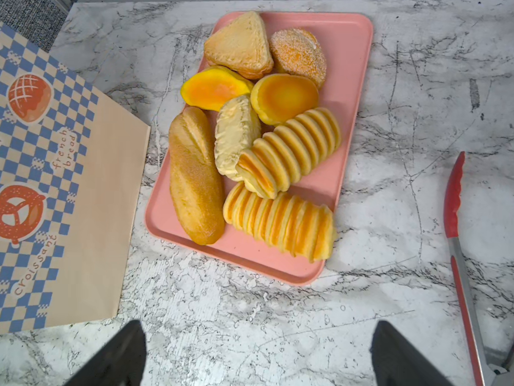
Input: What's the sideways correction so the jaws line up with the ridged roll at (292, 149) in centimetres? Answer in JSON. Count right as positive.
Output: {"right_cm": 4.2}
Input: Along the approach direction, how far must the gripper still advance to reach the ridged roll at (292, 149) in centimetres? Answer in JSON.
Output: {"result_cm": 25.2}
